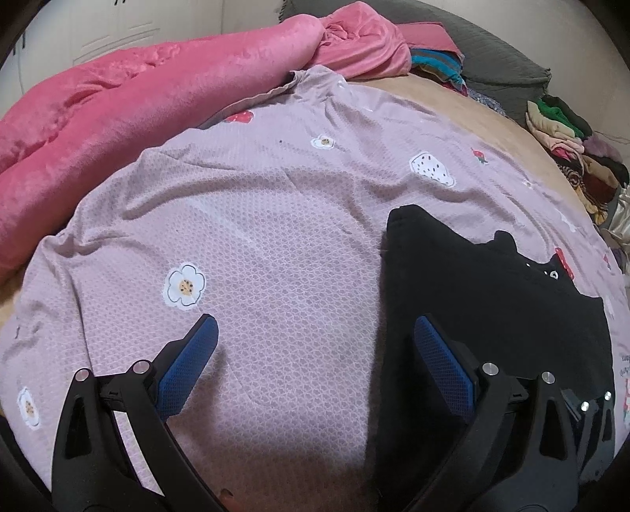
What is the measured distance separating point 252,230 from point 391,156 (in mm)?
189

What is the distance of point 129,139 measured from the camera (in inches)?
7.39

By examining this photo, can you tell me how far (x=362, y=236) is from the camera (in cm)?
18.5

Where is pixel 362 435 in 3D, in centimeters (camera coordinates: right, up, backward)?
(2.7, -10.7, -10.8)

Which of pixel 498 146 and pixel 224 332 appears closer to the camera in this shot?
pixel 224 332

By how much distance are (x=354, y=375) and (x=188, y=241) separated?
6.02 inches

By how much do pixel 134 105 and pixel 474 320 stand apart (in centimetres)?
39.6

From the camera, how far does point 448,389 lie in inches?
2.73

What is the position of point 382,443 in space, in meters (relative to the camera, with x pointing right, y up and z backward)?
(0.037, -0.105, -0.098)

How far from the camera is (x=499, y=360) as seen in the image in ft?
0.40

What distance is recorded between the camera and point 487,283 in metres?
0.15

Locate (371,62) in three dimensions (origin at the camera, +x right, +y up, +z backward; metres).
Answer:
(0.195, 0.644, -0.629)

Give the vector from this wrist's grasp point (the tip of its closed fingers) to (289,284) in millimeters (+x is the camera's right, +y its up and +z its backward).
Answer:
(-16, 12, -30)

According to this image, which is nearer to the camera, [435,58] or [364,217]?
[364,217]

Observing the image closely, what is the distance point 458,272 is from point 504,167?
0.43 m

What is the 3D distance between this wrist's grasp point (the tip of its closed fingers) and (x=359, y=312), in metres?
0.04

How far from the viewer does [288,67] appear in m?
0.37

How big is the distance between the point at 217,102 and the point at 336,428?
15.12 inches

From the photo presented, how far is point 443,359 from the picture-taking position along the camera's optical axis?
0.08 meters

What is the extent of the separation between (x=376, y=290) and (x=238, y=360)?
0.337 feet

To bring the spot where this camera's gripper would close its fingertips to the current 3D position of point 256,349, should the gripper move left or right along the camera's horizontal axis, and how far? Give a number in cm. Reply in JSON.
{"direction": "left", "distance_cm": 3.5}

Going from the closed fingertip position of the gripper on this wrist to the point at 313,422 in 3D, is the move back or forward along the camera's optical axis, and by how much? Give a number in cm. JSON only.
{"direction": "back", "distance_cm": 2.0}

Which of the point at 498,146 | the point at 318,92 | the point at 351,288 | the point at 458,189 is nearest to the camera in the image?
the point at 351,288

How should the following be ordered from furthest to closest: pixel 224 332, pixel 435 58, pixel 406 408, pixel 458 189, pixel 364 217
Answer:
pixel 435 58 > pixel 458 189 > pixel 364 217 > pixel 224 332 > pixel 406 408

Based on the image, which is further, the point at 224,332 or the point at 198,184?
the point at 198,184

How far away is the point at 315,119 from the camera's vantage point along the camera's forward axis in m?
0.34

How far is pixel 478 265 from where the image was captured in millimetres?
158
